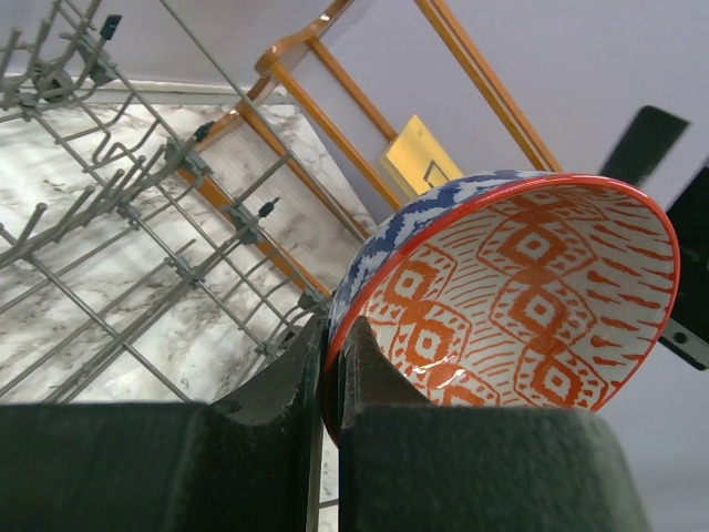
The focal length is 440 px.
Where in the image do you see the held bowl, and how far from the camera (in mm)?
[520,300], 174 mm

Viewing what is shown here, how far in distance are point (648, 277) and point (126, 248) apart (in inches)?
15.49

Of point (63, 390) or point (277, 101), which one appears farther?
point (277, 101)

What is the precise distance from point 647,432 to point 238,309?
69.8 centimetres

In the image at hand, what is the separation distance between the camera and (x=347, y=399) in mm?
80

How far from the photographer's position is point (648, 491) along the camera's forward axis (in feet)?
2.449

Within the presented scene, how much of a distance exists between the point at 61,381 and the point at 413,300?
278mm

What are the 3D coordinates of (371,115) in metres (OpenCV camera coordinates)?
(0.016, -0.195, 0.543)

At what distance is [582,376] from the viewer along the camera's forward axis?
16.5 cm

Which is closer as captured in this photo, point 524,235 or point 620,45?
point 524,235

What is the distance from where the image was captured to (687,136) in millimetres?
564

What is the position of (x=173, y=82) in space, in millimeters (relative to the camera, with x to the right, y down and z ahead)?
(-236, -241, 547)

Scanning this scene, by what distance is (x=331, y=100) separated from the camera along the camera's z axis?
1.662 ft

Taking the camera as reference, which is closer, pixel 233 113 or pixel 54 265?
pixel 54 265

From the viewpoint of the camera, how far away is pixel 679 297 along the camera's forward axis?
21.9cm

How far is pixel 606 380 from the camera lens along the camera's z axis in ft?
0.524

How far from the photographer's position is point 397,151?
1.695ft

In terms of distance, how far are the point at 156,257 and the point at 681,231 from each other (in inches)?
15.84
